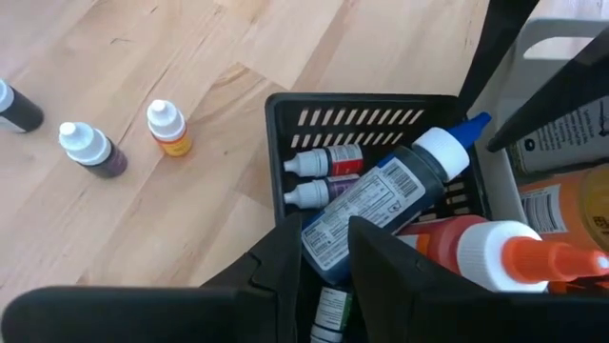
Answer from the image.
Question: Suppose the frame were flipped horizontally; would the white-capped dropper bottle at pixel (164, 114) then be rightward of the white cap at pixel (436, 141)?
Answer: yes

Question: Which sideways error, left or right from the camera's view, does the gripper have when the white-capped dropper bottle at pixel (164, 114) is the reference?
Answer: right

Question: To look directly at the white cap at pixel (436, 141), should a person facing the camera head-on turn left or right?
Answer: left

